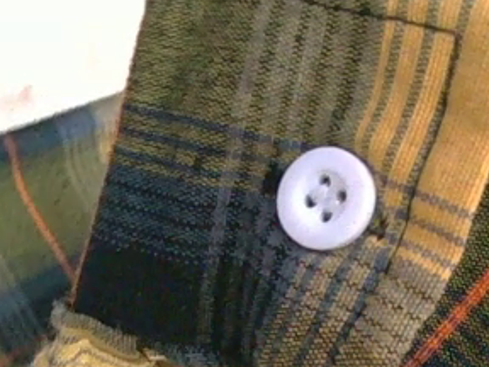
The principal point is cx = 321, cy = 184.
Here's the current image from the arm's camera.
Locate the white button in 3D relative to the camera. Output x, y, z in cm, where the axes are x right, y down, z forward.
[0.1, 0.0, 7.5]

